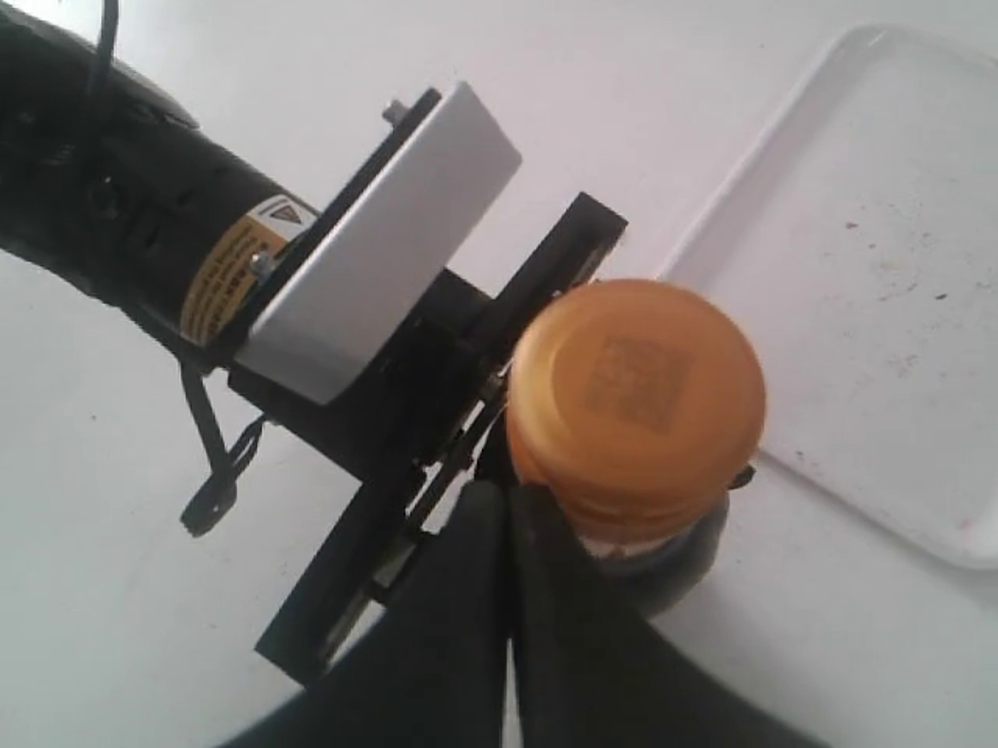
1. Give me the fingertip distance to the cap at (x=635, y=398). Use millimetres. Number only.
32
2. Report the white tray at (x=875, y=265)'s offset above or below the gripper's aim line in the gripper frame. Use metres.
down: 0.030
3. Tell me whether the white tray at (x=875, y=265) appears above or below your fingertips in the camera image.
above
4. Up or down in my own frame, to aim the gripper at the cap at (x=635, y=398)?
up
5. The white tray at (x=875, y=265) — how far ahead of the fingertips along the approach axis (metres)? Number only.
0.280
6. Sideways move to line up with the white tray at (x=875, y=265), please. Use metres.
right: 0.197
